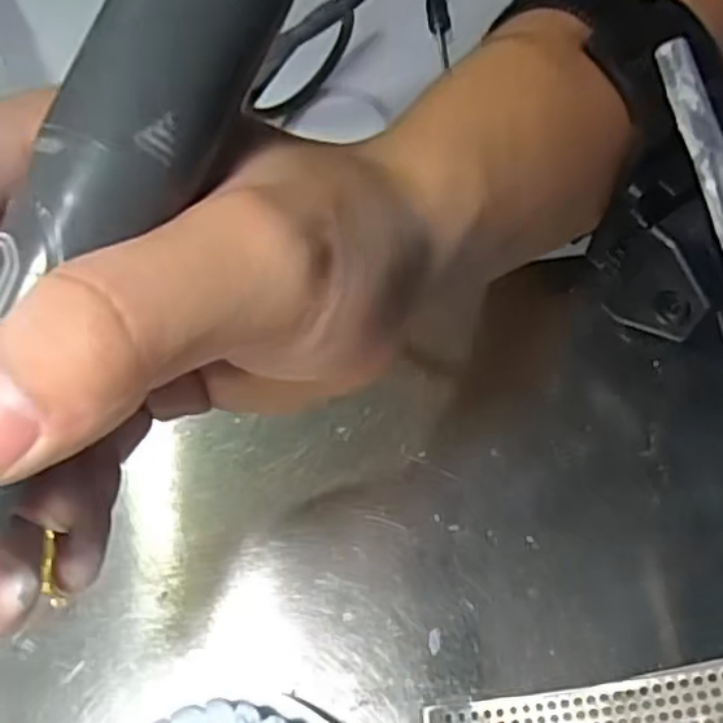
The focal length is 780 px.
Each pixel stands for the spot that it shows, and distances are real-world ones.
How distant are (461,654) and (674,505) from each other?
0.265ft

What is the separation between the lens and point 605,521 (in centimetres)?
23.7

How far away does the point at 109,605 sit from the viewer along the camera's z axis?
0.23 metres

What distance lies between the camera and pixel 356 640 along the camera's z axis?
0.22 m

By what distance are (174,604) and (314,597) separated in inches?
1.69

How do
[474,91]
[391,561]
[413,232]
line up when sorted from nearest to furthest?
[413,232] < [474,91] < [391,561]

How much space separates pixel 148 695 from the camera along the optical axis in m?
0.22

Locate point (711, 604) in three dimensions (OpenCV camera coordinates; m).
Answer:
(0.102, 0.072, 0.219)

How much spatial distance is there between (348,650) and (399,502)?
49mm

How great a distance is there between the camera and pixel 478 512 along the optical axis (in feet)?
0.79

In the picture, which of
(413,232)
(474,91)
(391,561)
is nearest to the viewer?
(413,232)

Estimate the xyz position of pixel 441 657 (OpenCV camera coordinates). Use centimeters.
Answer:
(2.4, 8.8, 21.7)

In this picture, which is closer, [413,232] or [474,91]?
[413,232]

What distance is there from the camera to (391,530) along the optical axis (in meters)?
0.24

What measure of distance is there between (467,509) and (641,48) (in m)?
0.14

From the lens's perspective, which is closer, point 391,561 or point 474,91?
point 474,91

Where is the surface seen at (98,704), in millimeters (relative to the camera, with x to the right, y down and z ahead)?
(-77, 101, 215)

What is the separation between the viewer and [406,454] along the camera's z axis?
0.829ft

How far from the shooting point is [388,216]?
175mm

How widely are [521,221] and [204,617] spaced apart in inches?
5.73

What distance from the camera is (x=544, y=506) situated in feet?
0.79

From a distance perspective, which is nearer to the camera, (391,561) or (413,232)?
(413,232)

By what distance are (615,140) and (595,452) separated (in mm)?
91
